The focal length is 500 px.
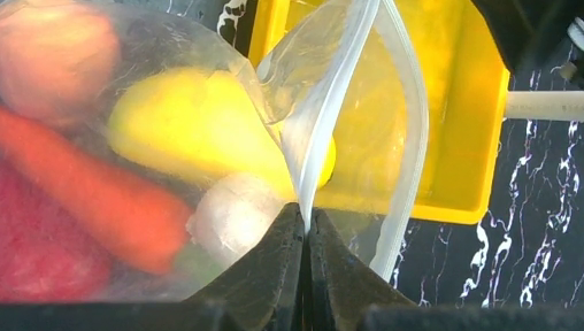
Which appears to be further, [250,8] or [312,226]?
[250,8]

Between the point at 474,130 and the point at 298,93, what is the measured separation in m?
0.352

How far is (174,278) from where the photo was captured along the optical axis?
0.780 feet

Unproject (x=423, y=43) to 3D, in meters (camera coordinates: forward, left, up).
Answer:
(0.471, -0.127, 0.118)

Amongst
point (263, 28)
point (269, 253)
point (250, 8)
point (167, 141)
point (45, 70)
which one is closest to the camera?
point (269, 253)

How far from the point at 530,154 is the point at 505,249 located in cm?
11.6

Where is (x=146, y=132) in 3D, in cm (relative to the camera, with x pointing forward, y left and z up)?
(24.2, 7.0, 1.6)

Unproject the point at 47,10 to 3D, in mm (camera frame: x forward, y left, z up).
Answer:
(283, 138, 88)

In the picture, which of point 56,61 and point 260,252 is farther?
point 56,61

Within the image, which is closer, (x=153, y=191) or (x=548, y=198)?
(x=153, y=191)

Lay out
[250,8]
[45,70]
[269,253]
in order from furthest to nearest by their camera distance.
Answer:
1. [250,8]
2. [45,70]
3. [269,253]

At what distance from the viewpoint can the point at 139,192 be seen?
0.246 meters

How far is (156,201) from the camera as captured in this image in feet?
0.800

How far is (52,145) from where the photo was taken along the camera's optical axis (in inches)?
10.27

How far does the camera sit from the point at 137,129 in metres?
0.245

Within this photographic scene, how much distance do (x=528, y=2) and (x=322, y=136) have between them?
0.177 metres

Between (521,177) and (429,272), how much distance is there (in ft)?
0.560

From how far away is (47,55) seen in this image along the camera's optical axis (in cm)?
26.7

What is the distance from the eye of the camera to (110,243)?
0.825 ft

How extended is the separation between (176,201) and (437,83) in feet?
1.082

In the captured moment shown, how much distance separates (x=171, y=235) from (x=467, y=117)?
33.1 cm

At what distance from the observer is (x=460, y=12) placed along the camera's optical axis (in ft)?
1.604

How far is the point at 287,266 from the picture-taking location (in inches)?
3.83
